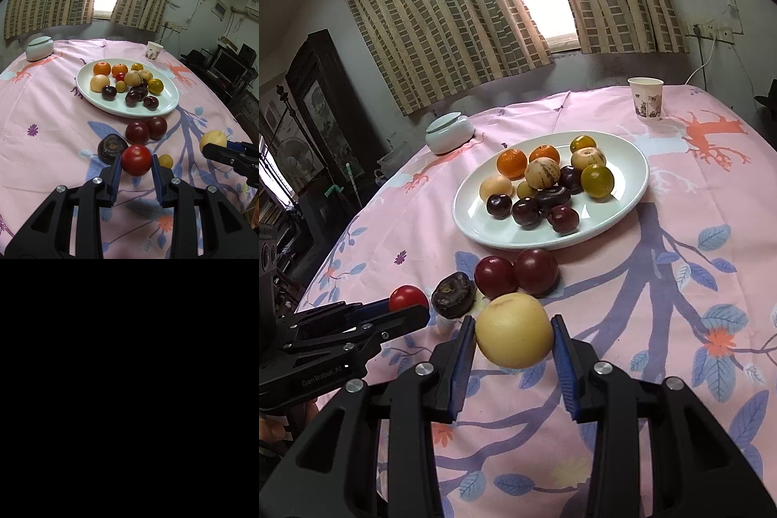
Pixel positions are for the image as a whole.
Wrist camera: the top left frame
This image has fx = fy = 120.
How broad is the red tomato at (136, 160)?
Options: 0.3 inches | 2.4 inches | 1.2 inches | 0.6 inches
1.2 inches
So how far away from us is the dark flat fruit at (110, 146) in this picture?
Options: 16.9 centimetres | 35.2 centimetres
16.9 centimetres
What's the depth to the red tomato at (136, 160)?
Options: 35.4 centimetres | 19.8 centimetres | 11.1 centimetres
11.1 centimetres
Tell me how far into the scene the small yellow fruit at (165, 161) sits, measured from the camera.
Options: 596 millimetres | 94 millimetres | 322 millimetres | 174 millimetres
174 millimetres
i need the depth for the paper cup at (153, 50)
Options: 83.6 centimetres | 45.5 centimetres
45.5 centimetres
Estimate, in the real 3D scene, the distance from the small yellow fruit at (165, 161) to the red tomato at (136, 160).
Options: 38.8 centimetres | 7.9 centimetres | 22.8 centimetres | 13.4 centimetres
7.9 centimetres
